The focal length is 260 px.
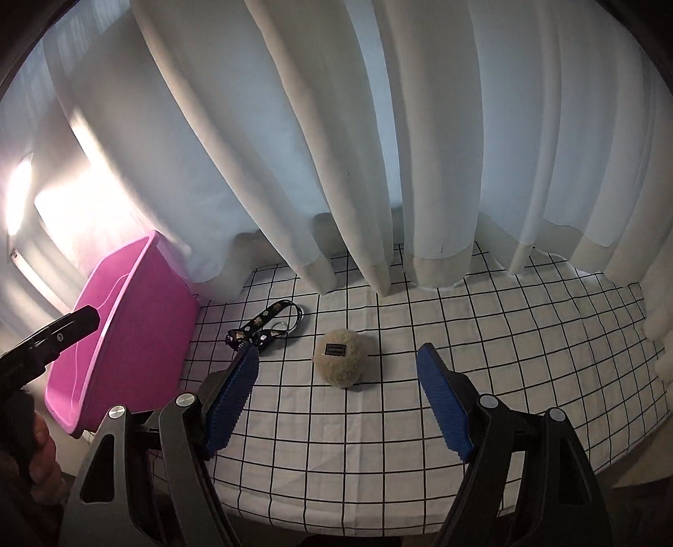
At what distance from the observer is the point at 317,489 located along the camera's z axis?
0.24 m

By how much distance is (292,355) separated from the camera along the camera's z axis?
367mm

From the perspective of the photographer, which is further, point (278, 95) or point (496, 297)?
point (496, 297)

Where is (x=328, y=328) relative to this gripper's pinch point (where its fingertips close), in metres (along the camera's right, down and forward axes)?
(-0.015, 0.026, 0.250)

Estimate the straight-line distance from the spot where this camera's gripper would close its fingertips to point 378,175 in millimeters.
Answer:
205

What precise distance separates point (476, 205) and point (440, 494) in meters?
0.34

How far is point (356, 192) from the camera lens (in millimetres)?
259

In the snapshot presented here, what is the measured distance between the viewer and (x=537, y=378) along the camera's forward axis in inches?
9.76

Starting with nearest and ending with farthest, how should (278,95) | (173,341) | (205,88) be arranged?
(205,88)
(278,95)
(173,341)

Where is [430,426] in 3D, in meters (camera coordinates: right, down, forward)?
(0.109, 0.165, 0.261)

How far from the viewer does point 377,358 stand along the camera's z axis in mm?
333

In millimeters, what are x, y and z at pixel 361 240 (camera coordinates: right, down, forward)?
(29, -56, 313)

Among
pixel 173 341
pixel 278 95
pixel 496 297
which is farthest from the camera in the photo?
pixel 173 341

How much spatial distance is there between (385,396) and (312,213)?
293mm

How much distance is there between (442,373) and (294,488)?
28.4cm

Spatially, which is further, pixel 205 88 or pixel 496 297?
pixel 496 297

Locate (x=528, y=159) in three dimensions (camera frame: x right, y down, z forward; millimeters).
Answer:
(221, -147, 213)

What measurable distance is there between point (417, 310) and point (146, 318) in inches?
16.30

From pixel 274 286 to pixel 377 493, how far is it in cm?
36.9

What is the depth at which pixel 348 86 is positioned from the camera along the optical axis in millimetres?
186

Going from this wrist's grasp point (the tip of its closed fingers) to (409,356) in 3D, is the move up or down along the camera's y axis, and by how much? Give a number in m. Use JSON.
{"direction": "down", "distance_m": 0.055}

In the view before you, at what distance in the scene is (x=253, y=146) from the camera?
24.8 centimetres

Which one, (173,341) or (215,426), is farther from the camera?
(173,341)

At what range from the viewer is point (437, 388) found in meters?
0.09

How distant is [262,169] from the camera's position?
0.26m

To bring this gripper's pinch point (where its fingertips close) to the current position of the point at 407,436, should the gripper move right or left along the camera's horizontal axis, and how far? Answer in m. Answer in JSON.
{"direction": "right", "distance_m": 0.080}

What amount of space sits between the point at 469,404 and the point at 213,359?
0.42 m
